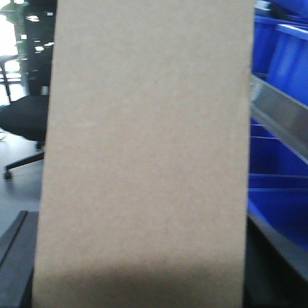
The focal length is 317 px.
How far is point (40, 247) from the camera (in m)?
0.074
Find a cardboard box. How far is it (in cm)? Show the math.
Pixel: (148, 148)
Edges: (45, 150), (248, 158)
Apparent size = √((248 - 45)² + (158 - 150)²) = 203 px
Physical size ≈ 4.8 cm
Depth = focal length × physical size / apparent size = 317 × 4.8 / 203 = 7.5 cm
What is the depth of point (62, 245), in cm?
7.4
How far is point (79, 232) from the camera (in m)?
0.074
